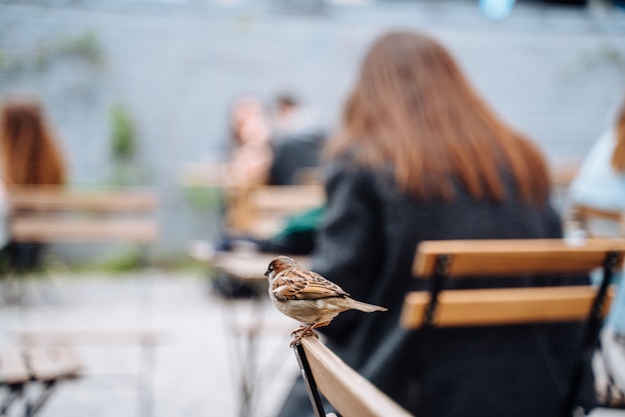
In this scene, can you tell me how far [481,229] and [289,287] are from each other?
1.05 metres

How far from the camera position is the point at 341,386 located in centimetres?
78

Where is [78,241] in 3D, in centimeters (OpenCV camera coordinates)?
(-243, 34, 728)

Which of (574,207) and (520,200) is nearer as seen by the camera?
(520,200)

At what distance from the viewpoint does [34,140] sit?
5.81 meters

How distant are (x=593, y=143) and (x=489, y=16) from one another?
2.05 meters

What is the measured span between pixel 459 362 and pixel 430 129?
0.67 m

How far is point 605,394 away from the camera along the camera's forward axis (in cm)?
210

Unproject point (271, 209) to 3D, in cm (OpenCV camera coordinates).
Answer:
(-25, 1, 416)

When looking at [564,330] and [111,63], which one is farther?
[111,63]

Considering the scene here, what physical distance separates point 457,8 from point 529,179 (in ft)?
23.6

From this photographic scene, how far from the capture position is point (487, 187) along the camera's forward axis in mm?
2020

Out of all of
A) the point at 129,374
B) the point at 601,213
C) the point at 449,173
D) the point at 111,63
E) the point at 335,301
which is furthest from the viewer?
the point at 111,63

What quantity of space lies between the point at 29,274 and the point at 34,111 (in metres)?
1.53

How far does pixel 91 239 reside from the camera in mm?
6176

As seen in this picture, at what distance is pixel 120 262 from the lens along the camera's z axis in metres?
7.66

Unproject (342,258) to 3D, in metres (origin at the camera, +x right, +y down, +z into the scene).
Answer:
(0.08, 0.14, 1.95)

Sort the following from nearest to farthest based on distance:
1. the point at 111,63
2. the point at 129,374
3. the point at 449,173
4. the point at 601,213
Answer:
1. the point at 449,173
2. the point at 601,213
3. the point at 129,374
4. the point at 111,63

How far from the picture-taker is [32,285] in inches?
268

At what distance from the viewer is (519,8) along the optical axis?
28.9 ft

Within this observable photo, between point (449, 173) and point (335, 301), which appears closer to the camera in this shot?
point (335, 301)

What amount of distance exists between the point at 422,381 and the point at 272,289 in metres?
0.88

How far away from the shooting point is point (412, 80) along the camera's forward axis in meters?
2.16
